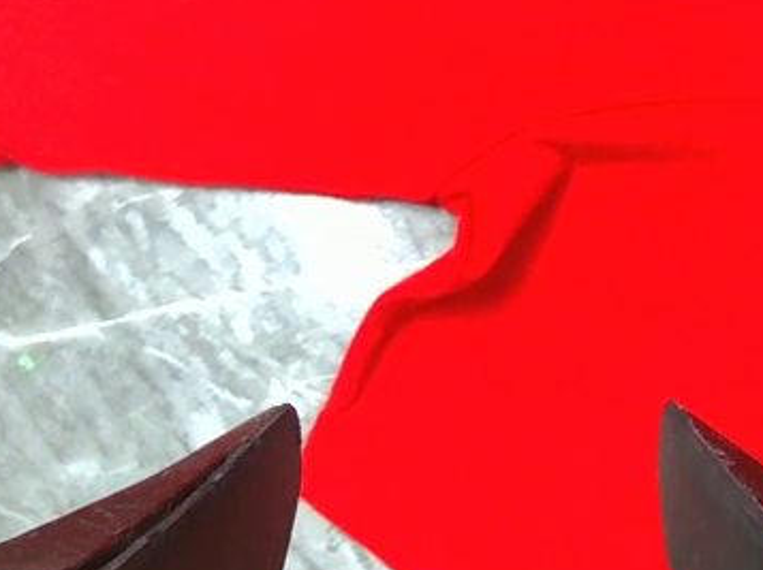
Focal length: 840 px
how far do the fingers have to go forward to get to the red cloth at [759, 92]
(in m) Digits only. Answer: 0.135
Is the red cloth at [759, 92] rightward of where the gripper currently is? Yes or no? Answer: Yes.
